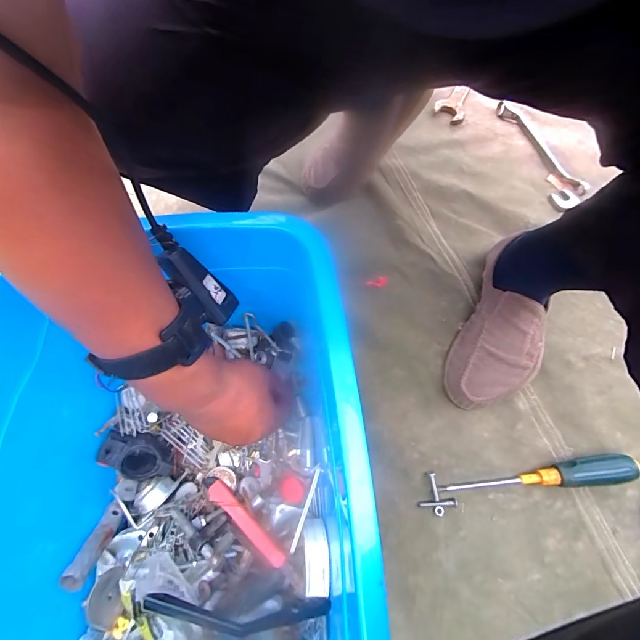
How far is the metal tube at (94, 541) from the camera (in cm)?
34.5
